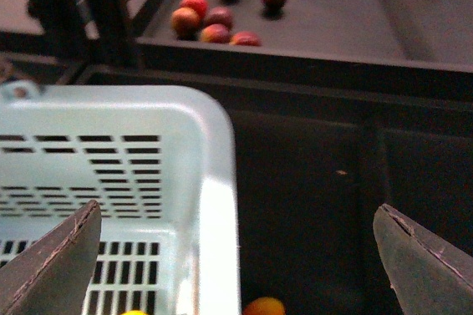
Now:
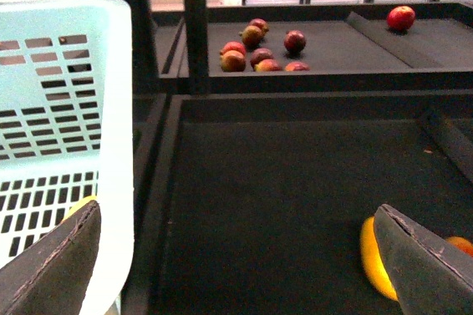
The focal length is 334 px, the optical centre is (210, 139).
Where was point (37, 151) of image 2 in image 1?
hidden
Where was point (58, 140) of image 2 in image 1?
[109, 210]
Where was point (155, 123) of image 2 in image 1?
hidden
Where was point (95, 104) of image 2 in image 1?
[157, 189]
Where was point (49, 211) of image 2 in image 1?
[95, 290]
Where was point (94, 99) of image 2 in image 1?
[157, 187]
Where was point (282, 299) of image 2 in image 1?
out of view
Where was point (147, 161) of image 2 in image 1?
hidden
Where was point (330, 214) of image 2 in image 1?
hidden
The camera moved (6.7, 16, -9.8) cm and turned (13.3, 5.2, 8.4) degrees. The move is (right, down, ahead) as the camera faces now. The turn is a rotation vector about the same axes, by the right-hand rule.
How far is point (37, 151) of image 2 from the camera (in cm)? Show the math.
In image 1: hidden, so can't triangulate
Estimated depth ≈ 39.7 cm
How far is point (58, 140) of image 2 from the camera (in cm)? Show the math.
In image 1: (109, 210)
Lens distortion: small
With the camera's turn undone = (109, 210) rotated by (-13.3, -5.2, -8.4) degrees = (83, 319)
Parallax in y = 319 - 140 = 179 px
Pixels from centre = 319 - 139 = 180 px
Depth = (focal length × move down - pixels from centre × move ahead) / parallax = (334 × 16 - 180 × (-9.8)) / 179 = (5344 - (-1764)) / 179 = 7108 / 179 = 39.7 cm
